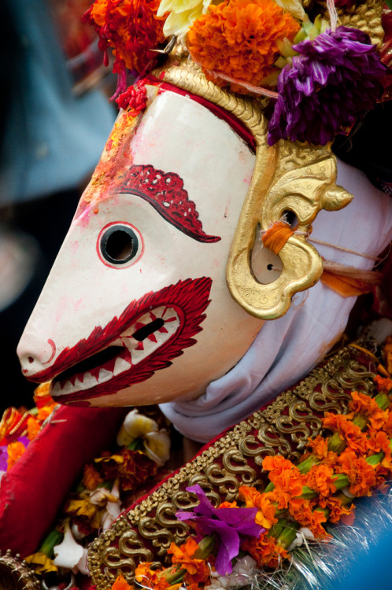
- the spot at (102, 91) or the gold filigree ornament at (268, 197) nearer camera: the gold filigree ornament at (268, 197)
- lens-to-purple flower at (327, 86) distance: 659 mm
- real distance the gold filigree ornament at (268, 197) to the purple flower at (327, 86): 90 mm
